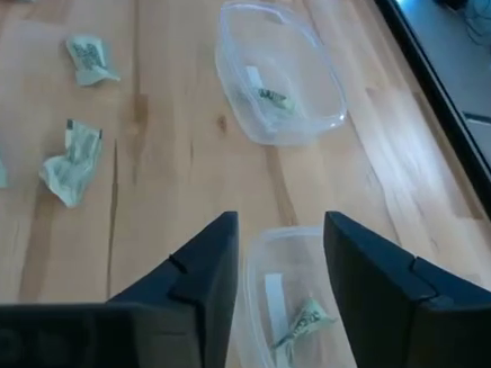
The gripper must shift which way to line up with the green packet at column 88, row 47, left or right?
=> left
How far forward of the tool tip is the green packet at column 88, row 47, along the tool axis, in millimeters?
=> approximately 219 mm
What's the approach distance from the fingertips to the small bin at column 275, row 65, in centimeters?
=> approximately 29.4 cm
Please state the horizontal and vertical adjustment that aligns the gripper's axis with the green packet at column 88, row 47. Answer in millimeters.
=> 147 mm to the left, 43 mm up
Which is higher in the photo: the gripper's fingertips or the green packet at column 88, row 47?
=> the green packet at column 88, row 47
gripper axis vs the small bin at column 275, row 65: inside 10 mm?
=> no
